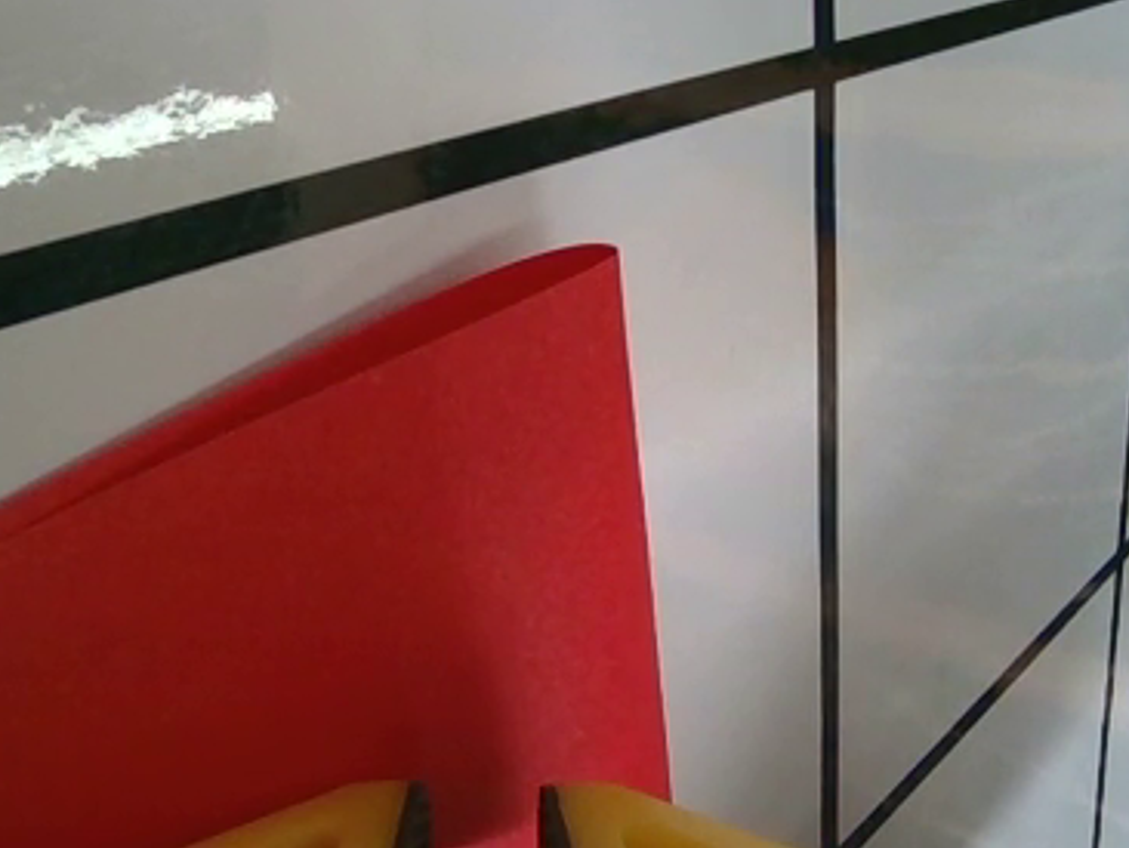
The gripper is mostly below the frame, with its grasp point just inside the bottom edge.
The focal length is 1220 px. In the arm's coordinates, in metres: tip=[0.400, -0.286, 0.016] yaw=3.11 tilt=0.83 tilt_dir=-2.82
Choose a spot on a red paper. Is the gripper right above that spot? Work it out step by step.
Red paper: at (257, 602)
Spot straight below the gripper: (453, 819)
Error right in the image ≈ -0.018 m
Error up in the image ≈ 0.022 m
Image right, in the arm's axes = (cos(yaw), sin(yaw)) = (cos(3.11), sin(3.11)) = (-1.000, 0.032)
Image up, in the arm's axes = (-sin(yaw), cos(yaw)) = (-0.032, -1.000)
Move = error right * image right + error up * image up = -0.018 * (-1.000, 0.032) + 0.022 * (-0.032, -1.000) = (0.017, -0.023) m
Goal = tip + move = (0.400, -0.286) + (0.017, -0.023) = (0.417, -0.309) m
Length of the move = sqrt(0.017^2 + (-0.023)^2) = 0.029 m
Lined up (within 0.02 m)? 0.029 >= 0.02, so no
